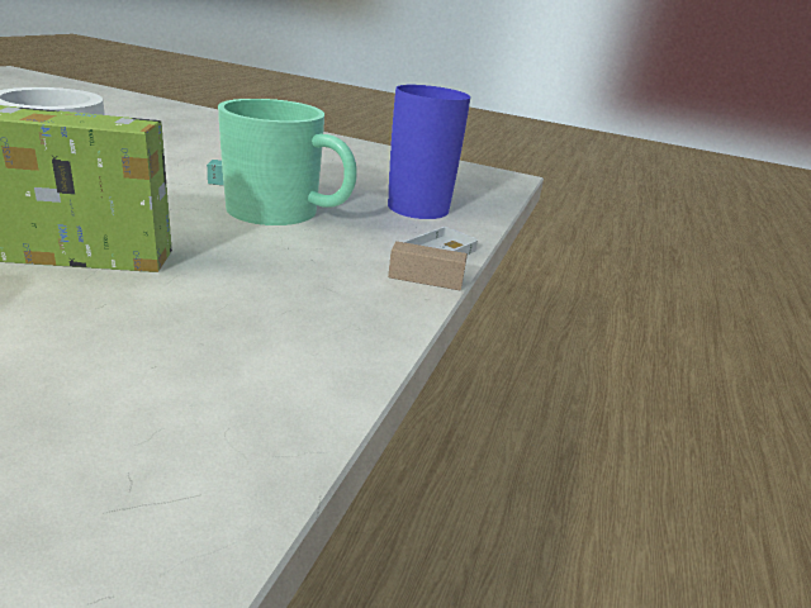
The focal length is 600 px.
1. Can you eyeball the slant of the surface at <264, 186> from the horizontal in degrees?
87 degrees
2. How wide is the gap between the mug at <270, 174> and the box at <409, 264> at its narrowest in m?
0.073 metres
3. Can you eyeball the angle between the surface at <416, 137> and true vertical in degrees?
1 degree
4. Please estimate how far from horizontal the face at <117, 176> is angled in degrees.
90 degrees
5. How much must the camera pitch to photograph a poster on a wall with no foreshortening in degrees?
28 degrees
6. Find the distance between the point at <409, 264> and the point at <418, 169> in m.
0.131 metres
